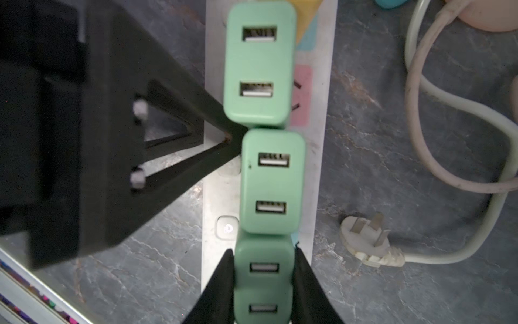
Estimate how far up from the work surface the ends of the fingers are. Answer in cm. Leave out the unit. 6.0
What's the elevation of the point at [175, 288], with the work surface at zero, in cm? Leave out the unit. 0.0
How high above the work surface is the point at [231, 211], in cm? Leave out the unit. 2.9
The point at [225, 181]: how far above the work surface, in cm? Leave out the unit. 2.9
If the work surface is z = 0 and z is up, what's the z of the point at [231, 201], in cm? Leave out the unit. 2.9
